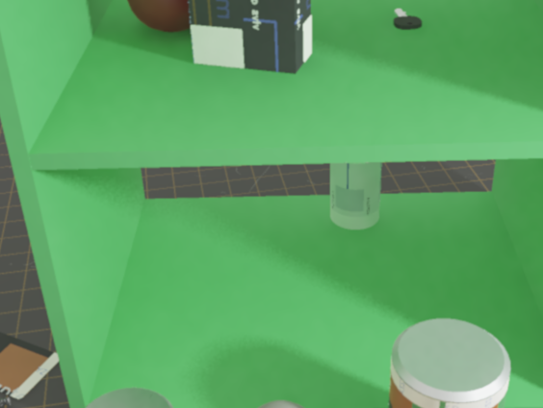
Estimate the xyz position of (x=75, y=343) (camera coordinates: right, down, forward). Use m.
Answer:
(-0.143, 0.102, 0.587)

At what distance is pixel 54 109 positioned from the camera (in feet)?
1.77

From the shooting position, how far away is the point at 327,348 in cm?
66.1

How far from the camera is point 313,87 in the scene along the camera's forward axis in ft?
1.82

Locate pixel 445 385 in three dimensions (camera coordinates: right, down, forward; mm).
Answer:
(105, 110, 491)

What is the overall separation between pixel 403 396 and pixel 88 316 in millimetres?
255

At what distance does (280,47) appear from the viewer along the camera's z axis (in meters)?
0.56

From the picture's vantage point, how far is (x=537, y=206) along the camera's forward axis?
2.258 feet

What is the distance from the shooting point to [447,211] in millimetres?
821

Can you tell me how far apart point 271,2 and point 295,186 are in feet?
1.20

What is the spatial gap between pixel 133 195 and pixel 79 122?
0.28 m

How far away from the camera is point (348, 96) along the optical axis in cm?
53.9

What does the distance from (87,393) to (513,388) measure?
1.069ft

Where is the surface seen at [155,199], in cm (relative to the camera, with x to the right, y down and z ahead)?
(-12.4, -0.5, 86.0)

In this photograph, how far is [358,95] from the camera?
541 millimetres

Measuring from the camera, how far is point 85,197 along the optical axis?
62.0 centimetres
